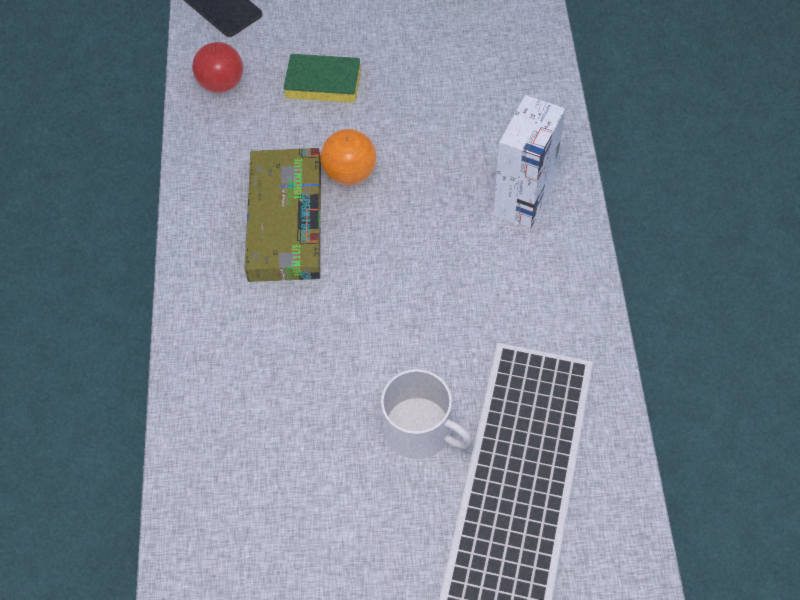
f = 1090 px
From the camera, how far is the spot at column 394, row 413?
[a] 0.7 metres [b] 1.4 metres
b
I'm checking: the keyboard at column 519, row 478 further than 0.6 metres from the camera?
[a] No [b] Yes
b
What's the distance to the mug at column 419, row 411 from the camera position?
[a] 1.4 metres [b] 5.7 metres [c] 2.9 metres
a
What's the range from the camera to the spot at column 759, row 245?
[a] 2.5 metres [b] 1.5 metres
a
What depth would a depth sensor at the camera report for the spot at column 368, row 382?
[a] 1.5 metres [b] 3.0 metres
a
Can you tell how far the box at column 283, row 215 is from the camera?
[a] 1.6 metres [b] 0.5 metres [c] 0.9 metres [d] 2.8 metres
a
